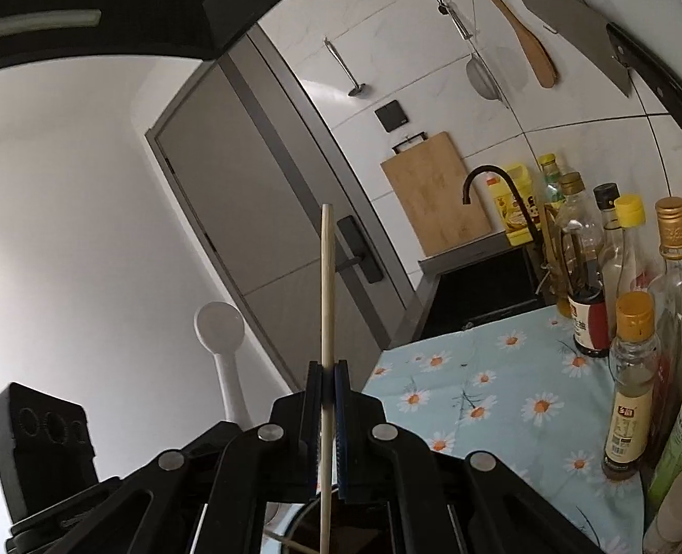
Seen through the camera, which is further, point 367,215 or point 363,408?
point 367,215

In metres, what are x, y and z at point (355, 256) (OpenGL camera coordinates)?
(0.059, 0.081, -1.241)

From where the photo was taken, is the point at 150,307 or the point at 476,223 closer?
the point at 476,223

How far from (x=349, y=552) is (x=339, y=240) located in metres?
1.131

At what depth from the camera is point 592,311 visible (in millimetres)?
323

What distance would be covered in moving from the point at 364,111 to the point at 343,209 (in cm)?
38.2

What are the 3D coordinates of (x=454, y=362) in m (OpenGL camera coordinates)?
(0.213, -0.158, -0.553)

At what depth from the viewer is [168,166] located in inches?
57.20

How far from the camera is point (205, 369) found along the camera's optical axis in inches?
56.19

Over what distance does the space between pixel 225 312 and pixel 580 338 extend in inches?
18.56

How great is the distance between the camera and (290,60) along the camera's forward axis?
0.990m

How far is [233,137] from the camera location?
1.250 metres

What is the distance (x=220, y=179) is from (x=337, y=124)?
2.126 ft

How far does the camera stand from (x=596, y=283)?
31.9 cm

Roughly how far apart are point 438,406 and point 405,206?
2.435 ft

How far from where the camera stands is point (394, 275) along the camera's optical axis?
3.984 feet

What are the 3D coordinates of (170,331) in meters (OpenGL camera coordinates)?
(-0.813, -0.253, -1.345)

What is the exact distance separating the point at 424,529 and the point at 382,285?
121.9 cm

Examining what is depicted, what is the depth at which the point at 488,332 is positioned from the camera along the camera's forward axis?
576 millimetres

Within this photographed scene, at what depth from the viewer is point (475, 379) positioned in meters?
0.476

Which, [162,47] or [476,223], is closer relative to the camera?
[162,47]

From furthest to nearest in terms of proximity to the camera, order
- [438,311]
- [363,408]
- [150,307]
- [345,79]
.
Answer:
1. [150,307]
2. [345,79]
3. [438,311]
4. [363,408]

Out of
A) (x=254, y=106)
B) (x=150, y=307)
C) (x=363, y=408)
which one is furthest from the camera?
(x=150, y=307)
